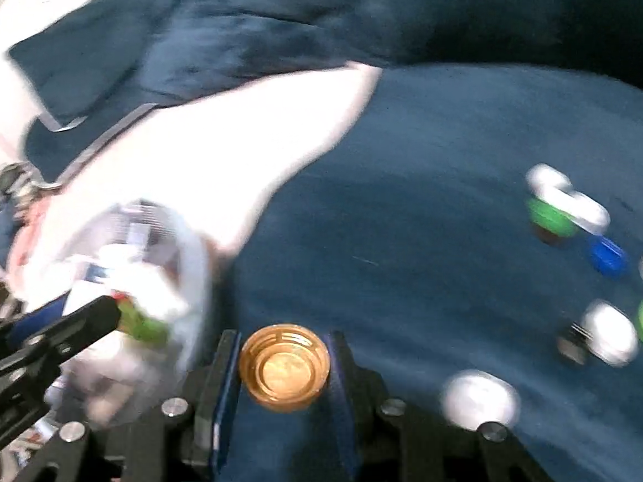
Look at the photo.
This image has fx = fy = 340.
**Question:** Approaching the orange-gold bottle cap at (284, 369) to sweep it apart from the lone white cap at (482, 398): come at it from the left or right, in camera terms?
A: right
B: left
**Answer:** A: right

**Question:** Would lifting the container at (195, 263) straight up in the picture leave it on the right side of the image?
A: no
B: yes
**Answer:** A: no

